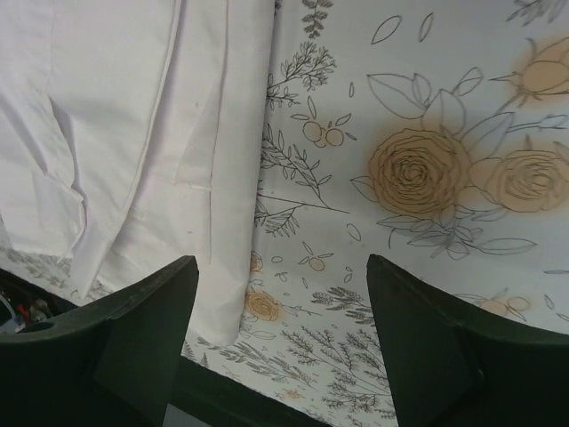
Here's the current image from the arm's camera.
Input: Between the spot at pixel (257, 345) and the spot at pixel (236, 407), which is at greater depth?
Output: the spot at pixel (236, 407)
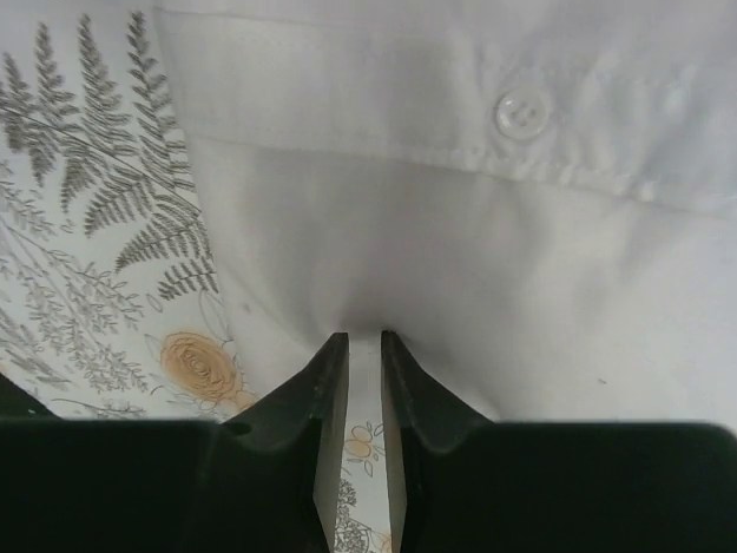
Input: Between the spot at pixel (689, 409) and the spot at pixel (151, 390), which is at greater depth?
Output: the spot at pixel (151, 390)
